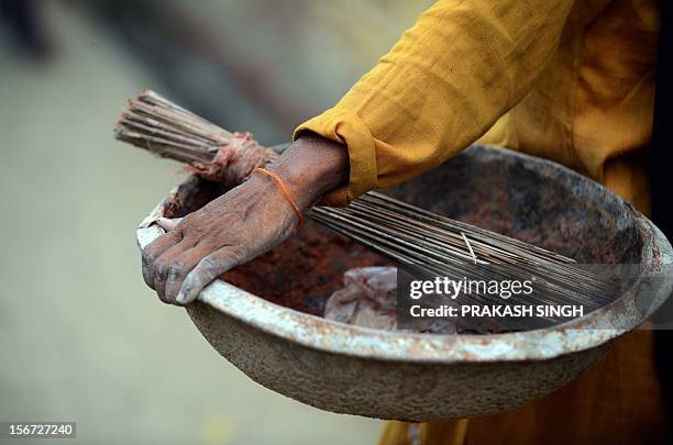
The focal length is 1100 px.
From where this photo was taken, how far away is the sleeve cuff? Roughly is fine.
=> 0.76 m
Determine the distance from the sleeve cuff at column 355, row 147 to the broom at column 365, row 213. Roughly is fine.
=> 0.16 m
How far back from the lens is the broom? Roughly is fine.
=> 0.91 m
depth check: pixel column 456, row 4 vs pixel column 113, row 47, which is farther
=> Pixel column 113, row 47
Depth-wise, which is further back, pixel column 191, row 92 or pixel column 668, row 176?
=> Pixel column 191, row 92
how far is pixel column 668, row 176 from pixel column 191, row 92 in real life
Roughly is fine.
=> 0.66 m
